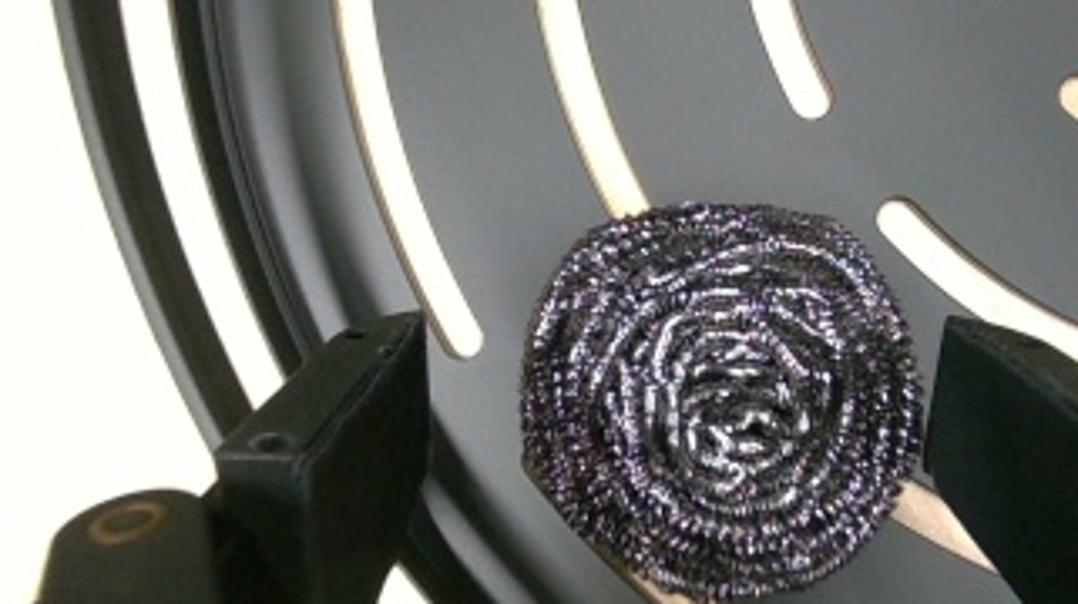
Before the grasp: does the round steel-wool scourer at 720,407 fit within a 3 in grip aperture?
Yes.
